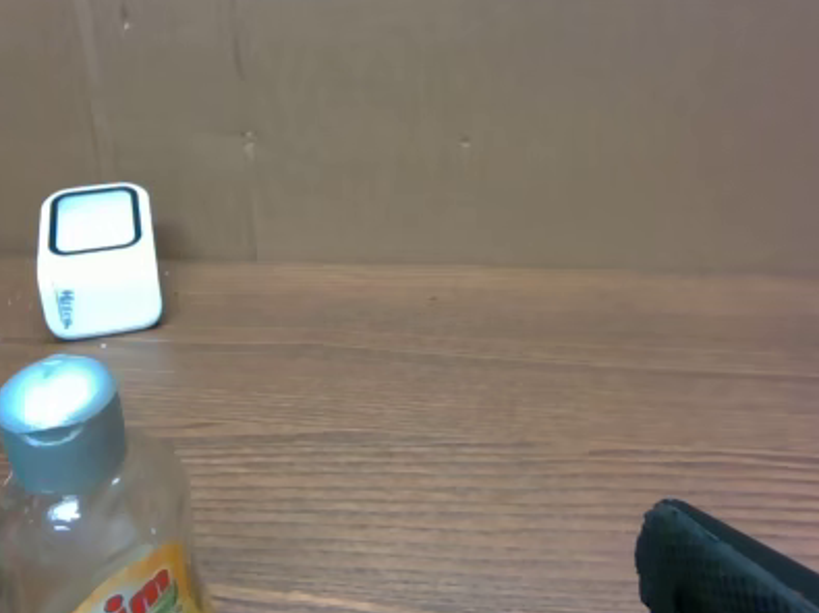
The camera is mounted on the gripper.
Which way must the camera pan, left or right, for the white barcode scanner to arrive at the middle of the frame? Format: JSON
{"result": "left"}
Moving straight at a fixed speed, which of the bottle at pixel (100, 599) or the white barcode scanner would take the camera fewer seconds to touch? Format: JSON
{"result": "the bottle"}
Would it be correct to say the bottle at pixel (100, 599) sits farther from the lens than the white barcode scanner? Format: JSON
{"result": "no"}
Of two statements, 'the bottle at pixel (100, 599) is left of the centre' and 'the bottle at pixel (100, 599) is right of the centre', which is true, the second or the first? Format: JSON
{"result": "the first"}
